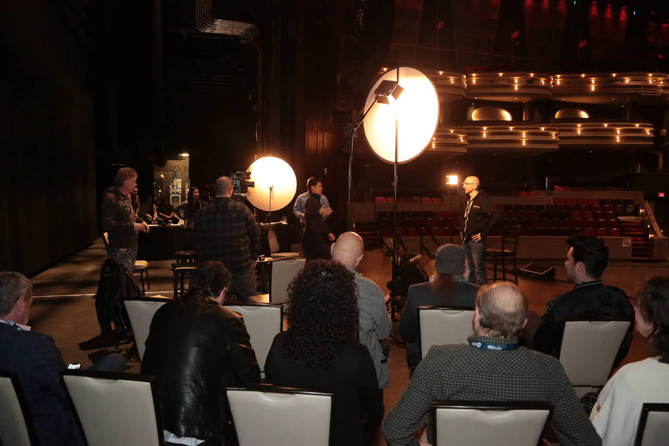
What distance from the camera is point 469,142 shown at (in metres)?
15.5

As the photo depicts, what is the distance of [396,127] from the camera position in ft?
10.6

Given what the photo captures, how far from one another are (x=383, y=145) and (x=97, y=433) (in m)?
2.60

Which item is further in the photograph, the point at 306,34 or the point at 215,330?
the point at 306,34

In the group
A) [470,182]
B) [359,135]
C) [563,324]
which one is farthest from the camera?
[359,135]

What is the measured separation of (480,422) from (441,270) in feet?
4.97

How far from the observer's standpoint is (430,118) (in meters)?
3.42

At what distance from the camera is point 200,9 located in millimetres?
9631

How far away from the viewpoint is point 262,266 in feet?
17.9

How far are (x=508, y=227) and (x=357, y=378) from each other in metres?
6.03

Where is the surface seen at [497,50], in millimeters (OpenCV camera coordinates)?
(6574, -6979, 18856)

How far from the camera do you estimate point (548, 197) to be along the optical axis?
13.5m

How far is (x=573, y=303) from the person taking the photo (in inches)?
102

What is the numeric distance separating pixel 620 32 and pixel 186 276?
21513 mm

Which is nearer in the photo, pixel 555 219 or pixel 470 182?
pixel 470 182

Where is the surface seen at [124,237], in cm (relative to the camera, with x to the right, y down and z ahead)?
(-206, 15, 461)

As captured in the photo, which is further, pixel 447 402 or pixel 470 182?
pixel 470 182

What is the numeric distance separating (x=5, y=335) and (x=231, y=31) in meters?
9.37

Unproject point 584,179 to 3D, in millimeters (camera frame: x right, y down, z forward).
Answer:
(9574, -1680, 17827)

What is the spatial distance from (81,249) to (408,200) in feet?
28.8

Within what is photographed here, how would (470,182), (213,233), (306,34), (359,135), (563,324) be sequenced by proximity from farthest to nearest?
(359,135)
(306,34)
(470,182)
(213,233)
(563,324)

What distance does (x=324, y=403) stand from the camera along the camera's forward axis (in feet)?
4.94

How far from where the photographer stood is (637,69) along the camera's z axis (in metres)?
16.3
